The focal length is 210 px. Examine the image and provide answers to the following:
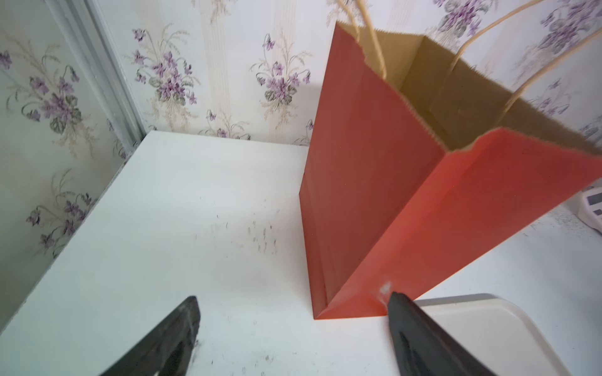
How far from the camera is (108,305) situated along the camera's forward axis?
0.260m

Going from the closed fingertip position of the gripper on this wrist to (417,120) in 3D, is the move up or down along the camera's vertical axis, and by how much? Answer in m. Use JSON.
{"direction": "up", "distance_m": 0.080}

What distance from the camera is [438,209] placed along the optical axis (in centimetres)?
13.7

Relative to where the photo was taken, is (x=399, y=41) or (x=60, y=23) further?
(x=60, y=23)

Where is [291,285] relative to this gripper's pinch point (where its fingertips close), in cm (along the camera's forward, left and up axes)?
(20.9, 0.9, -8.4)

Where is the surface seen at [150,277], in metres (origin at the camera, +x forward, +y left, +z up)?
(0.287, 0.200, -0.117)

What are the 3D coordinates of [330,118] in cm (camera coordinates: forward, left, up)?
(23.0, -3.6, 6.9)

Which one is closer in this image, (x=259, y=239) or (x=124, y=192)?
(x=259, y=239)

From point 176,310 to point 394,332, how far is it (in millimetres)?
91

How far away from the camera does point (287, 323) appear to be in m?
0.274

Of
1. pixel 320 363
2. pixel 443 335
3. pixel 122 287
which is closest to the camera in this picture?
pixel 443 335

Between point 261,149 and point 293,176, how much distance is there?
105 millimetres

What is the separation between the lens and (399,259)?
0.595 feet

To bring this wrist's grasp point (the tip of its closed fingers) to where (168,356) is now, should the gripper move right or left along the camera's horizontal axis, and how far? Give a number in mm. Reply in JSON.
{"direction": "left", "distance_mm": 44}

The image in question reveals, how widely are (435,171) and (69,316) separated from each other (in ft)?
1.298

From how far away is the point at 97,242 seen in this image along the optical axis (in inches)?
12.11

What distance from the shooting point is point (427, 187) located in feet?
0.352

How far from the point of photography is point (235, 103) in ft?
1.551

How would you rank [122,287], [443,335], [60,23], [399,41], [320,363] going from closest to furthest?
[443,335]
[399,41]
[320,363]
[122,287]
[60,23]

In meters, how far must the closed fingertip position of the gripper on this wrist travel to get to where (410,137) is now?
0.094

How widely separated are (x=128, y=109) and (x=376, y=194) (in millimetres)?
528

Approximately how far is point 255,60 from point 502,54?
0.520 m

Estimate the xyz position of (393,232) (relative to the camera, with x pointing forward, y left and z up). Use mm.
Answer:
(137, -62, -28)

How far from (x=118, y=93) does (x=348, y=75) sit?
0.465 metres

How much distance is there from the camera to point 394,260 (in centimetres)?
18.2

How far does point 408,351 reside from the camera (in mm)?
82
